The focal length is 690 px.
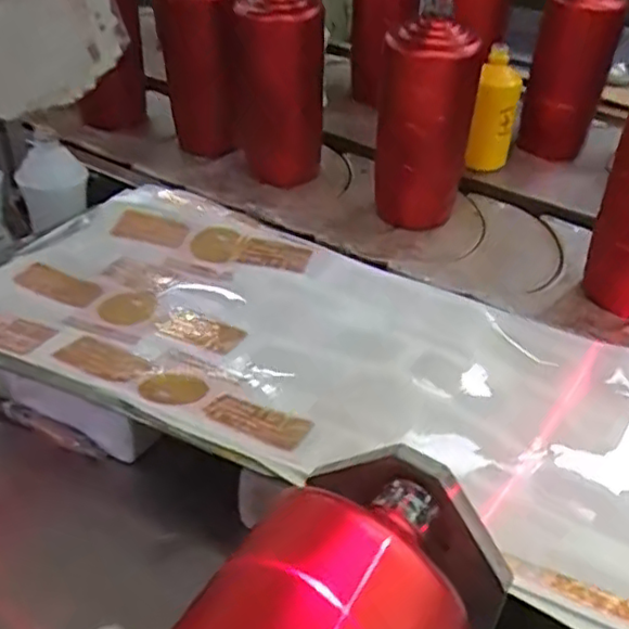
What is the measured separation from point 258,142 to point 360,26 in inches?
8.71

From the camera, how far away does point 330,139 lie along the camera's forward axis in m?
0.711

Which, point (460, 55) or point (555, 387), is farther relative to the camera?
point (460, 55)

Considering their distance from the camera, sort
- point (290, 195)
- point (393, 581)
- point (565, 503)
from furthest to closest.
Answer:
point (290, 195), point (565, 503), point (393, 581)

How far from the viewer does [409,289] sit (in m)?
0.483

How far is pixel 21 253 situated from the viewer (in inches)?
20.04

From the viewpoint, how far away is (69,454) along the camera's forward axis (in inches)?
17.30

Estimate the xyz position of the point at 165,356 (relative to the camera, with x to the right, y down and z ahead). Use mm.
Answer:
(-93, 26, 430)

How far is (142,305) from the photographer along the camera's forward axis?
49.2 centimetres

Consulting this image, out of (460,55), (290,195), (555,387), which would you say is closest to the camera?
(555,387)

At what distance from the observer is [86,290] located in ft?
1.623

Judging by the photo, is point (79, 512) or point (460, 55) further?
point (460, 55)

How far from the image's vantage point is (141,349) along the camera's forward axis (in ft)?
1.423

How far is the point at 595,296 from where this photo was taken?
0.556m

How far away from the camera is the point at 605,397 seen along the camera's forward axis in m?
0.426

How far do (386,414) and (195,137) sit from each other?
0.477m

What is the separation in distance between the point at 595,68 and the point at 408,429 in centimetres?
54.1

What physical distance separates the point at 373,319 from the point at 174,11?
0.402 m

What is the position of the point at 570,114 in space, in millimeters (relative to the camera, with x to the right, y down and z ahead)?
(287, -224, 761)

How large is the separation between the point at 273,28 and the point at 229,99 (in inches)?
4.76

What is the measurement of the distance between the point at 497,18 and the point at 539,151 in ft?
0.511

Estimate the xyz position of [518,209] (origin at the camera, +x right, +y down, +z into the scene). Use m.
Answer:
(0.199, -0.102, 0.662)

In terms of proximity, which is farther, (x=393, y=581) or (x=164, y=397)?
(x=164, y=397)
